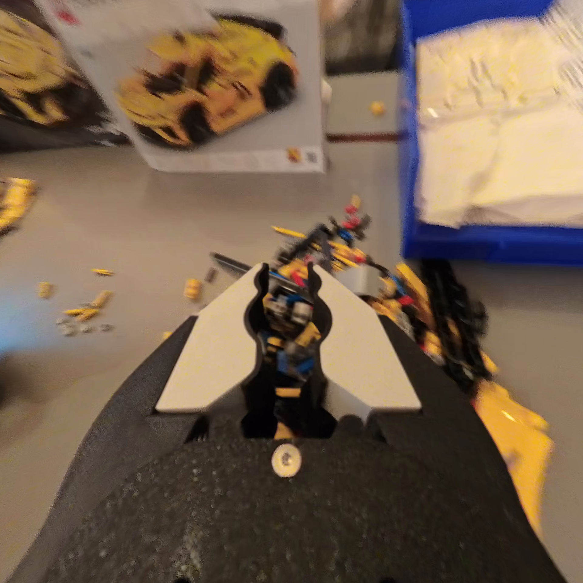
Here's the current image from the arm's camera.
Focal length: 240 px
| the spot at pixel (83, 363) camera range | 23.6 cm |
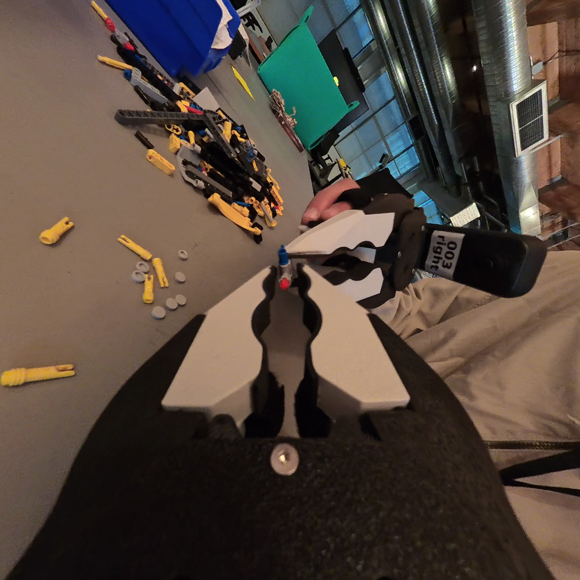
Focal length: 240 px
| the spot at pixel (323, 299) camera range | 10.4 cm |
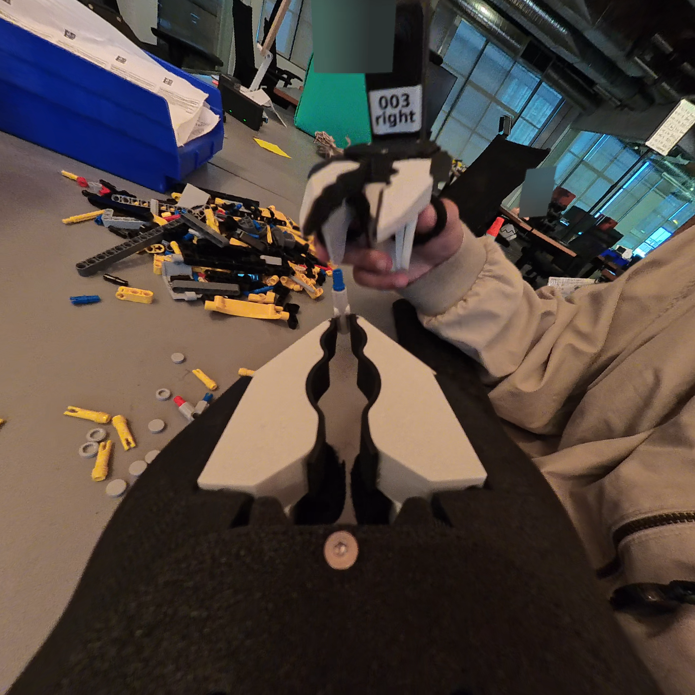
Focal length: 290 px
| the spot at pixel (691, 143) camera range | 394.9 cm |
